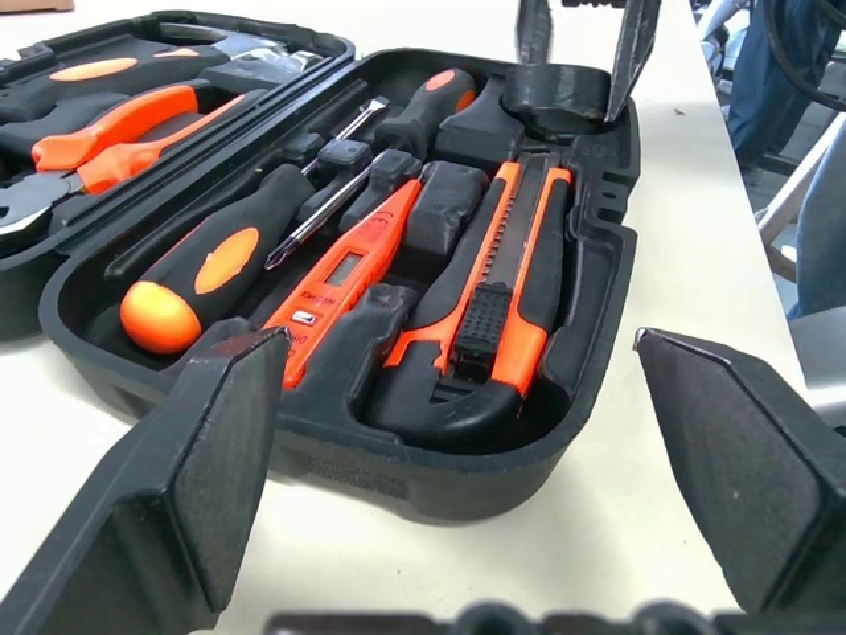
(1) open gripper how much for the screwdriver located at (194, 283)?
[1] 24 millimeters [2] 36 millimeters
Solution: 1
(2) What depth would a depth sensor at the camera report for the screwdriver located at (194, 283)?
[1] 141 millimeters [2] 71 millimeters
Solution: 1
